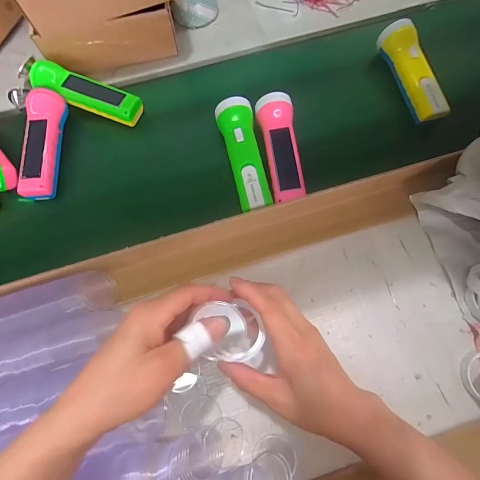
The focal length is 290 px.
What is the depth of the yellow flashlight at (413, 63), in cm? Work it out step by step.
Opposite edges: (390, 24), (431, 120)
Real span ~ 15.3 cm
Span in pixels = sqrt((431 - 390)**2 + (120 - 24)**2) = 104 px
Depth = focal length * real span / span in pixels = 290 * 15.3 / 104 = 42.7 cm
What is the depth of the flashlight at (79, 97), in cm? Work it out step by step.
Opposite edges: (29, 70), (141, 115)
Real span ~ 18.3 cm
Span in pixels = sqrt((141 - 29)**2 + (115 - 70)**2) = 121 px
Depth = focal length * real span / span in pixels = 290 * 18.3 / 121 = 43.9 cm
